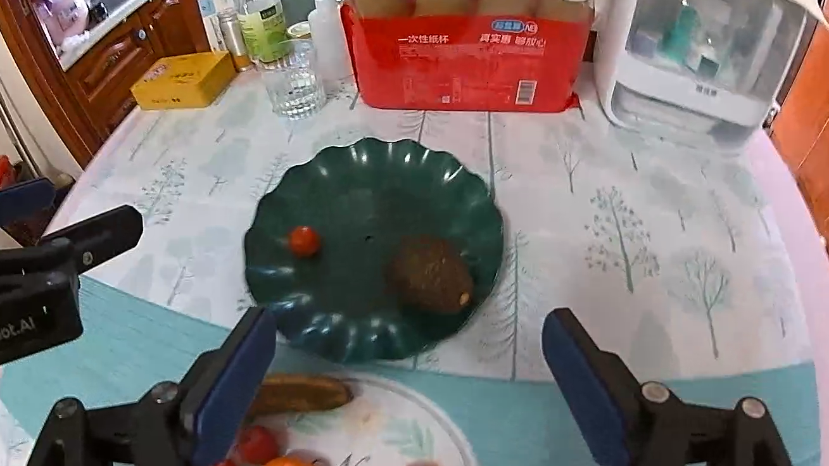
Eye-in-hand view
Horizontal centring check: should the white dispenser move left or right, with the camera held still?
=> Left.
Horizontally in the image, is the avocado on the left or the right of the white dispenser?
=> Left.
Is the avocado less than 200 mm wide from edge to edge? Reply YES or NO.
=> YES.
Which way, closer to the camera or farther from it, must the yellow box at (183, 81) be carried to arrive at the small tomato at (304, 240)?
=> Closer.
